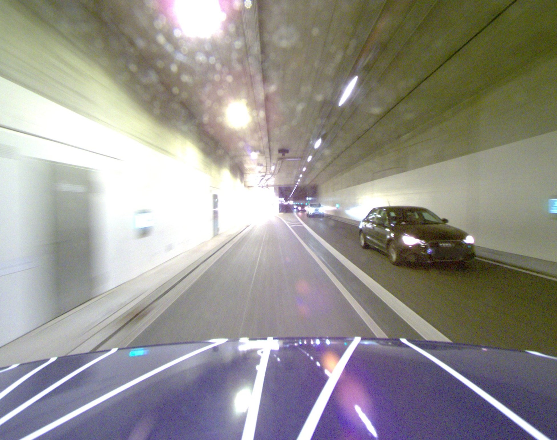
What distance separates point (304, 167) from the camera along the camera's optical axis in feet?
76.3

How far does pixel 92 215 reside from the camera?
432 centimetres

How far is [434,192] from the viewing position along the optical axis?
35.2 ft

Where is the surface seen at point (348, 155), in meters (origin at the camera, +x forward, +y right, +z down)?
(17.41, 4.72, -4.39)

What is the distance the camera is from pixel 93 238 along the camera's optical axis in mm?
4338

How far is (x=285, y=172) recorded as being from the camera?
2681 centimetres

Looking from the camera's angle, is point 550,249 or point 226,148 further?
point 226,148

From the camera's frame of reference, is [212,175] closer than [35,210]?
No

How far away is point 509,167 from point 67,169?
10.1 m

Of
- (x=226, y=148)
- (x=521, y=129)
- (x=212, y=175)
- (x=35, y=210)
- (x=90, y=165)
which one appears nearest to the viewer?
(x=35, y=210)

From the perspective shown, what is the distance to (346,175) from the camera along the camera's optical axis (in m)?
25.9

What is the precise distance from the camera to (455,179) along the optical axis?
946 cm

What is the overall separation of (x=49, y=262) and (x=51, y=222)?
55cm

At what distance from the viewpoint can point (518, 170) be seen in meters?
6.94

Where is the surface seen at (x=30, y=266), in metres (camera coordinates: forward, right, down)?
(3.15, -3.09, 0.57)

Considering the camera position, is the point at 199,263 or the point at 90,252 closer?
the point at 90,252

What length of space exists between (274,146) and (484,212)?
1021 centimetres

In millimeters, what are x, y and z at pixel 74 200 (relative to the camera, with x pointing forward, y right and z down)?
(3868, -3126, -308)

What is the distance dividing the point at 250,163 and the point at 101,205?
16989mm

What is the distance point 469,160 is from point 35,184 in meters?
11.0

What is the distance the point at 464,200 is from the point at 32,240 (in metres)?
11.2

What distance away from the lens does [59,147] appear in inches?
141

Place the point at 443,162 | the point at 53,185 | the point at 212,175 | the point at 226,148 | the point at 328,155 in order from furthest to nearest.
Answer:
the point at 328,155 → the point at 226,148 → the point at 212,175 → the point at 443,162 → the point at 53,185
